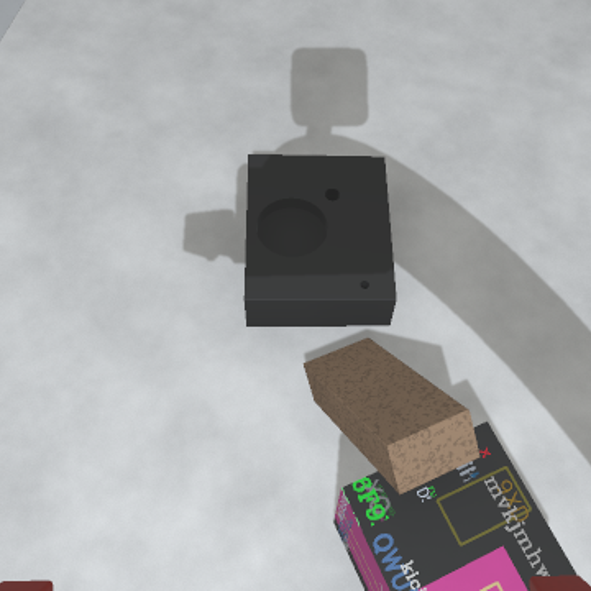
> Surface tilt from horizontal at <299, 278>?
About 0°.
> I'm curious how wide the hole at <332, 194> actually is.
About 1.2 cm.
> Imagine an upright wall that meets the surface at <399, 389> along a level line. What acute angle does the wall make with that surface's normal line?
About 44°.
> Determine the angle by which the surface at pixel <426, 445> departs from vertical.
About 44°.
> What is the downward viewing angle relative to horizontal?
About 60°.
